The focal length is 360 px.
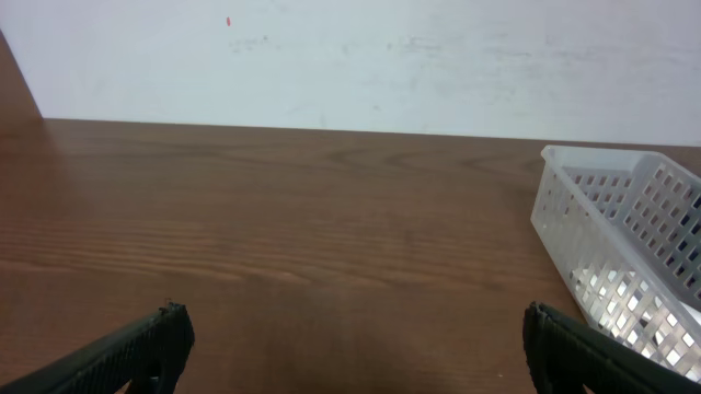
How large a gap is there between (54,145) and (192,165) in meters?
0.232

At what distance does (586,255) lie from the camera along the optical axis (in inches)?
11.88

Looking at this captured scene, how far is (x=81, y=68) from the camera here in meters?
0.562

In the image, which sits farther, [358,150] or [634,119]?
[634,119]

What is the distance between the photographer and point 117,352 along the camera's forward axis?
0.068 metres

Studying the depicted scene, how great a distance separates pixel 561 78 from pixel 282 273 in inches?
20.60

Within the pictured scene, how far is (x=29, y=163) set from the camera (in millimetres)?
481

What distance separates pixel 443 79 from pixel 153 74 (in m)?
0.461

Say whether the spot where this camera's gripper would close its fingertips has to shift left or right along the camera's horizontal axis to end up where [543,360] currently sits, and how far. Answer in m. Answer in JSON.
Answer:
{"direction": "right", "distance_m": 0.047}

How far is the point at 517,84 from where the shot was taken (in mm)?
561

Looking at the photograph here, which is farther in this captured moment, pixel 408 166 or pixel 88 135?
pixel 88 135

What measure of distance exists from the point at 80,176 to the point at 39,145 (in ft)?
0.480

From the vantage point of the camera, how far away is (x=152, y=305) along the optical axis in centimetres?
29.5

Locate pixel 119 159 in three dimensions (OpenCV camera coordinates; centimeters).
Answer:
(-33.2, -5.5, 50.0)

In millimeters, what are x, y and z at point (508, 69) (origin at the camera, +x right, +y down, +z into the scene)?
(240, -199, 548)

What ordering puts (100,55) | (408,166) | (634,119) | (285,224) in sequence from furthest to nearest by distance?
(634,119)
(100,55)
(408,166)
(285,224)

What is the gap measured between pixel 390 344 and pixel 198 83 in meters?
0.504

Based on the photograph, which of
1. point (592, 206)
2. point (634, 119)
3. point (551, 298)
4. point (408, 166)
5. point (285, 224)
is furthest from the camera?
point (634, 119)

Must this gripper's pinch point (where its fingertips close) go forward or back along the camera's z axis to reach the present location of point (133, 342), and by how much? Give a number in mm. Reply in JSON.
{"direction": "back", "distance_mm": 23}

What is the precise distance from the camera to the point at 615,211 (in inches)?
15.86

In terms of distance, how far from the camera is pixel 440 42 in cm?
52.6

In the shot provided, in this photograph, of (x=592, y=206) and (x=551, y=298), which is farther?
(x=551, y=298)

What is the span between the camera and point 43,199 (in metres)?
0.412

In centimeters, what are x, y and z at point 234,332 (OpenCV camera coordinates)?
(-9.3, 10.5, 27.7)

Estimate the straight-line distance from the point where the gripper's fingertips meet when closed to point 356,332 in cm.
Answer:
20.0

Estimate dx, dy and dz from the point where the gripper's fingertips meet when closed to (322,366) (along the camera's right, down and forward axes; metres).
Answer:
(-0.022, 0.088, 0.162)

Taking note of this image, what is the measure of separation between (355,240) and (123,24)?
0.482 meters
